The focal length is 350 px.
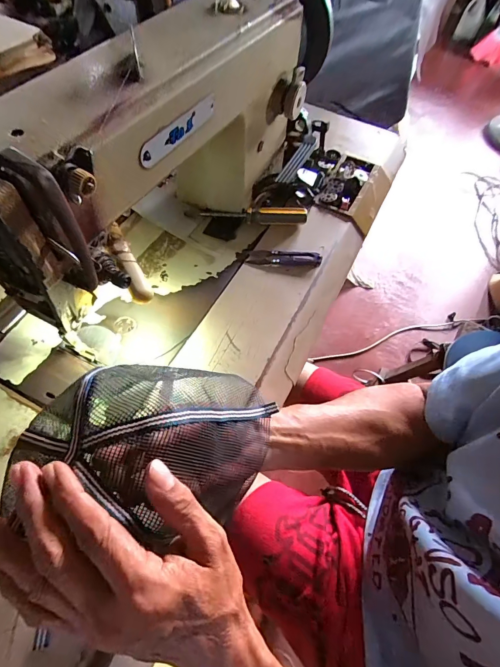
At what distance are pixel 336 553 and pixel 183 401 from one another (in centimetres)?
28.3

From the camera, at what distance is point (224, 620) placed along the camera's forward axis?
0.638 feet

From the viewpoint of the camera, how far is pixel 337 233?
0.51 m

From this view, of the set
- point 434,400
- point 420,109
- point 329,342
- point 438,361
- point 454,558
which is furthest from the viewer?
point 420,109

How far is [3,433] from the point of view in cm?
33.1

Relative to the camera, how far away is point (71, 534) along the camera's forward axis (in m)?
0.18

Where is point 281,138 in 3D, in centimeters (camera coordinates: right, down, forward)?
(4.3, -26.7, 47.8)

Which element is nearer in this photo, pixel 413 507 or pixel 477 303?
pixel 413 507

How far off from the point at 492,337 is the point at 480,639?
697 mm

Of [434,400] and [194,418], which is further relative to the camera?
[434,400]

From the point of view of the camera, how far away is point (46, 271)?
235mm

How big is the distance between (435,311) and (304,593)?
1.31 meters

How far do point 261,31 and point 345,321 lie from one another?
110.5 centimetres

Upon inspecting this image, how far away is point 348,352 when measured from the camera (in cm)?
129.6

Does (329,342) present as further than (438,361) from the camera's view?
Yes

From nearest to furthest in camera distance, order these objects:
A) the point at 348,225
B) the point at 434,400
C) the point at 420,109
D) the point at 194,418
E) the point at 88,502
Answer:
1. the point at 88,502
2. the point at 194,418
3. the point at 434,400
4. the point at 348,225
5. the point at 420,109

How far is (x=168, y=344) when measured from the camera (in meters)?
0.39

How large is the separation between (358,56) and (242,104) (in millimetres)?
977

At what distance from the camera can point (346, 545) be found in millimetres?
419

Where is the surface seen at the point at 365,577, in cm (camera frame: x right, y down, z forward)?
(12.8, 27.0, 38.9)

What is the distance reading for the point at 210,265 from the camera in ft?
1.50

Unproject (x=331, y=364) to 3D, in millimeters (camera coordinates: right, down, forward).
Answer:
(292, 113, 1252)

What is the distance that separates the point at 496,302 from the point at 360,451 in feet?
4.33
